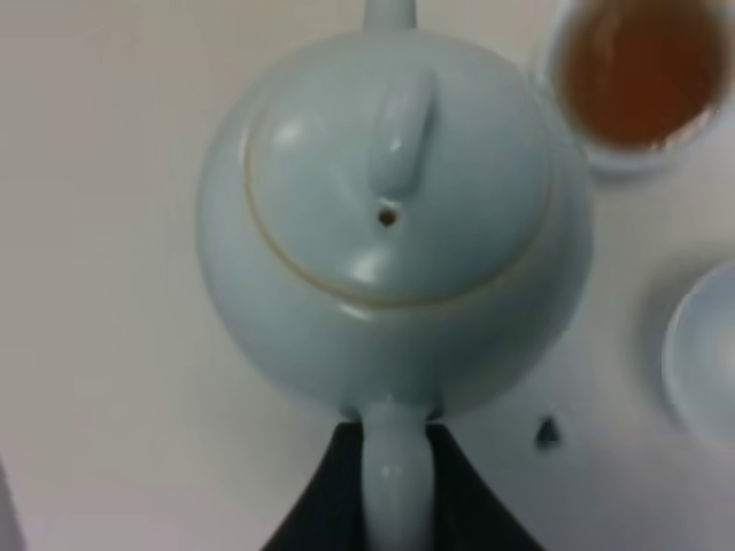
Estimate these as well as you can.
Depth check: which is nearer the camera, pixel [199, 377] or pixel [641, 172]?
pixel [641, 172]
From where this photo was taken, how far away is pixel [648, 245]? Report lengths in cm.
23.3
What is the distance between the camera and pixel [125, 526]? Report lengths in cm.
33.4
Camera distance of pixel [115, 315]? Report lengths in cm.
33.5
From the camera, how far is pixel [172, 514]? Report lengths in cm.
32.2
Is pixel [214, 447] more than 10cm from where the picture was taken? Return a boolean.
true
